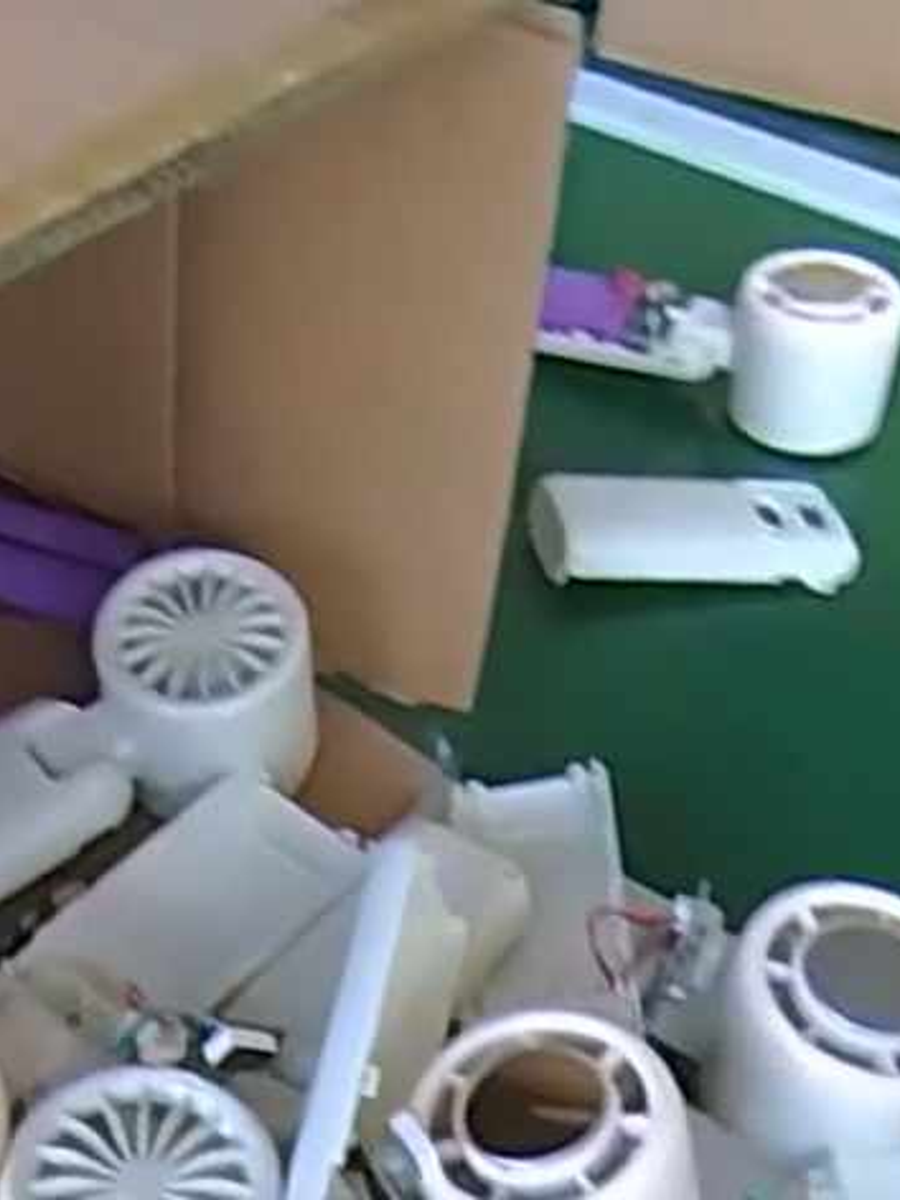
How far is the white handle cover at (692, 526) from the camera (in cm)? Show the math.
Edges: (528, 528), (857, 541)
Actual size ≈ 11.0 cm
Size in the image = sqrt((857 - 528)^2 + (541 - 528)^2) = 329 px
Focal length ≈ 1680 px
Distance from the camera = focal length * actual size / size in the image = 1680 * 11.0 / 329 = 56.2 cm
